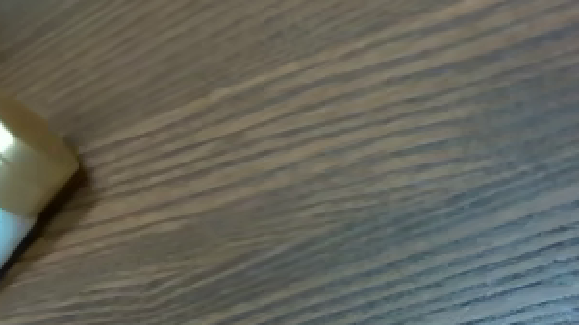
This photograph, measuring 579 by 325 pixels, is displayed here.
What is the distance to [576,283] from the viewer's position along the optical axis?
159mm

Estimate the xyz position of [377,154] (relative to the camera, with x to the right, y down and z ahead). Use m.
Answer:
(0.027, -0.002, 0.200)

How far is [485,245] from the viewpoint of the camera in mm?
172

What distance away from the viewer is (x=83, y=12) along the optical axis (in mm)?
317

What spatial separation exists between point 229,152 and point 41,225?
0.089 meters

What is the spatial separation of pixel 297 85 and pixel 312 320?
0.285ft

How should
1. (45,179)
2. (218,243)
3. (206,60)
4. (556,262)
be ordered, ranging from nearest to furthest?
(556,262), (218,243), (45,179), (206,60)

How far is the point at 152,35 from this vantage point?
0.280 m

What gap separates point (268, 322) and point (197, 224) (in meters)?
0.047

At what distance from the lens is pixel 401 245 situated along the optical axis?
0.596ft

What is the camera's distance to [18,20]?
344mm

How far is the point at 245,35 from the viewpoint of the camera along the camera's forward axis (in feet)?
0.831

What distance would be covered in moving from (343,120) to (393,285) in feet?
0.198

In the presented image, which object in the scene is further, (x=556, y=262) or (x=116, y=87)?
(x=116, y=87)

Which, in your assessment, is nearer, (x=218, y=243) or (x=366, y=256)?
(x=366, y=256)

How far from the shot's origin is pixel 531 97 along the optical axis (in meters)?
0.189

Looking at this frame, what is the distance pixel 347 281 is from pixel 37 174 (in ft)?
0.402

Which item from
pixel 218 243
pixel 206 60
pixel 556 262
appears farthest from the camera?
pixel 206 60

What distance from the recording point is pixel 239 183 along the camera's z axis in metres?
0.216

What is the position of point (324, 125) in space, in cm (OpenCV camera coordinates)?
(1.1, -1.2, 21.4)

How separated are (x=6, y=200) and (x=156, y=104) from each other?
0.236 ft

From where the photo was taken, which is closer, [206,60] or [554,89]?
[554,89]

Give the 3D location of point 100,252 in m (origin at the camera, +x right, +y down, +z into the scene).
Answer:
(-0.071, 0.034, 0.226)
